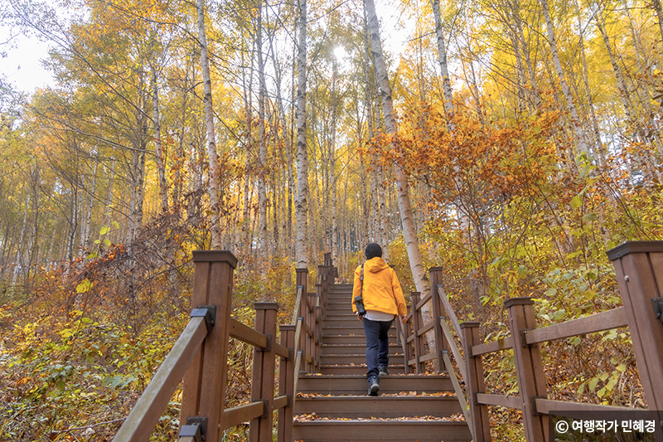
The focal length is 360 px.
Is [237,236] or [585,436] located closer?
[585,436]

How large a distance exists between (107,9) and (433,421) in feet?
45.0

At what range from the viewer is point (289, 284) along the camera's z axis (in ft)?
41.0

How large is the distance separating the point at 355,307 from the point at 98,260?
5161 millimetres

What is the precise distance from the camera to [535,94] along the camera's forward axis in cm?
1007

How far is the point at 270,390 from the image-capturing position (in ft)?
7.98

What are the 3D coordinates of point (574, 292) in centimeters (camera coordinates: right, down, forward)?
(201, 59, 300)

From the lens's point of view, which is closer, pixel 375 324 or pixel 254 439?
pixel 254 439

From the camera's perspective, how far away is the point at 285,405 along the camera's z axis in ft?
9.93

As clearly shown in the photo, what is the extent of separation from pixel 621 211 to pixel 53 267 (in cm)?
1701

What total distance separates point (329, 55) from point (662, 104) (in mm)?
15163

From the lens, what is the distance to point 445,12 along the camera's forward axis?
13.4m

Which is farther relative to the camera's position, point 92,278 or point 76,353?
point 92,278

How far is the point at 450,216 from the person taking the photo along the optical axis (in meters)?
8.58

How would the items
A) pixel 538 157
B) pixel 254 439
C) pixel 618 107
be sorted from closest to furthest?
pixel 254 439 < pixel 538 157 < pixel 618 107

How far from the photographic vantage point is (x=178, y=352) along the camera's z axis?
4.19 feet

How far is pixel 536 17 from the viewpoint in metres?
11.9

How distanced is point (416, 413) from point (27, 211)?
2178cm

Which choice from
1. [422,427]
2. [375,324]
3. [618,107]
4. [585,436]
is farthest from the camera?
[618,107]

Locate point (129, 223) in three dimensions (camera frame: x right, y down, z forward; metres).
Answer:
(-9.68, 0.12, 17.42)

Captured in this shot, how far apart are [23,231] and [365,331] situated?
2062cm

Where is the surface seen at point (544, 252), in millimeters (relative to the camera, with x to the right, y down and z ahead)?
(4055, 598, 6902)

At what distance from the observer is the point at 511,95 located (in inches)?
664
